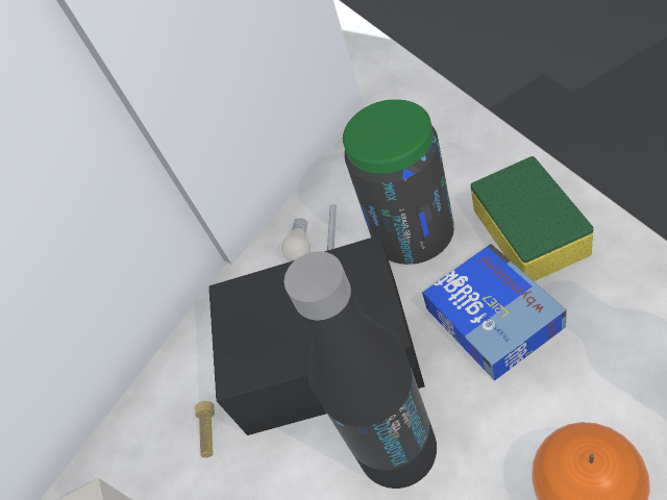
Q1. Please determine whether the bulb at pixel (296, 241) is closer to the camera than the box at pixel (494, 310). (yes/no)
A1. no

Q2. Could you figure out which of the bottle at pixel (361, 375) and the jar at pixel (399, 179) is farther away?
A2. the jar

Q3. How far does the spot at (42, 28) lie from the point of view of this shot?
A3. ~44 cm

